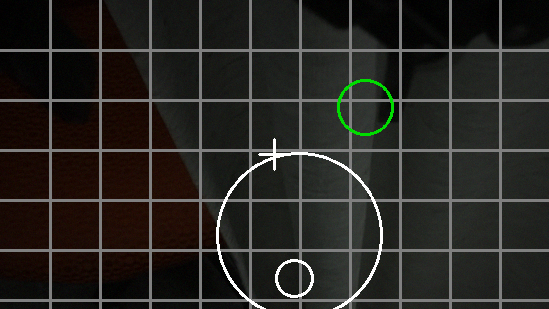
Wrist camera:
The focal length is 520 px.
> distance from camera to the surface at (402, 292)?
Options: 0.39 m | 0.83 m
0.83 m
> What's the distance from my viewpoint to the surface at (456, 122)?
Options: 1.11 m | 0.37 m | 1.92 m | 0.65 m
0.37 m
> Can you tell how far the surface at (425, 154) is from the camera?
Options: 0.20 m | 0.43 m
0.43 m
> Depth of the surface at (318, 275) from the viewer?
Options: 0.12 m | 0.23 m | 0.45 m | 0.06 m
0.45 m
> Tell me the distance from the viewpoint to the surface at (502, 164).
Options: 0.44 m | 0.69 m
0.44 m
